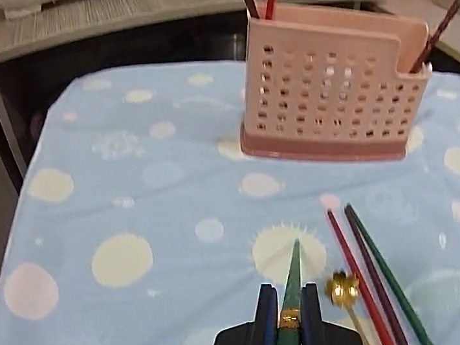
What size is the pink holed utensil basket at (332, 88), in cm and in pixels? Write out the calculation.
Physical span ≈ 15.9 cm
Edges: (331, 160), (342, 8)
Span in the image = √((342 - 331)² + (160 - 8)²) = 152 px
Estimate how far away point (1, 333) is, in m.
0.221
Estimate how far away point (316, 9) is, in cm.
36.6
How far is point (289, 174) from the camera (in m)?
0.395
